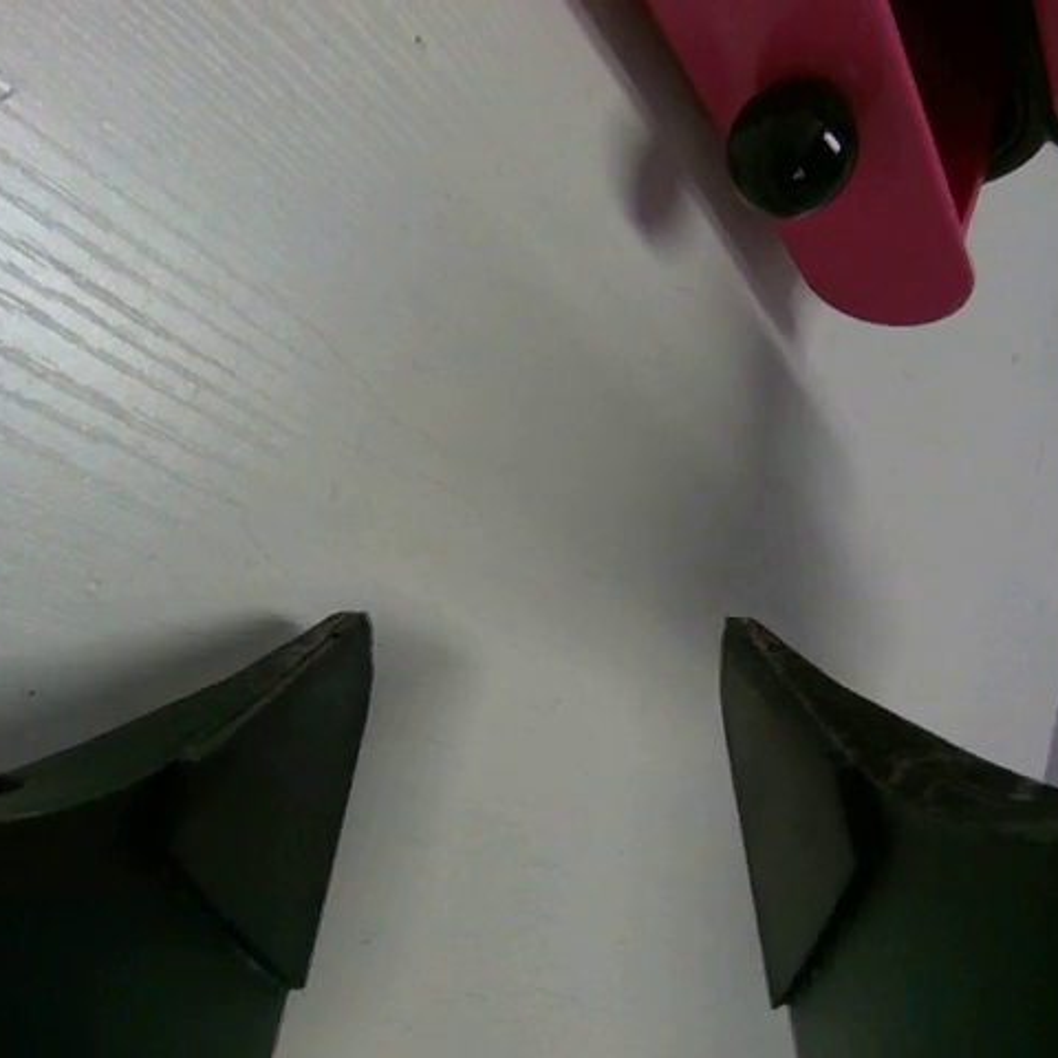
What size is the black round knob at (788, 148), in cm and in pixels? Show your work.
True size ≈ 2.9 cm
Edge pixels: (728, 148), (856, 148)
Apparent size = 856 − 728 = 128 px
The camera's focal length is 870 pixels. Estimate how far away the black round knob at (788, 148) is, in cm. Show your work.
Distance = focal length × true size ÷ apparent size = 870 × 2.9 ÷ 128 = 19.7 cm
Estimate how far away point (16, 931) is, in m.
0.058
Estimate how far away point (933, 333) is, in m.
0.390
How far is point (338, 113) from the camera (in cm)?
15.0
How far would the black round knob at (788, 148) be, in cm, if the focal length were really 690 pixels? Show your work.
Distance = focal length × true size ÷ apparent size = 690 × 2.9 ÷ 128 = 15.6 cm
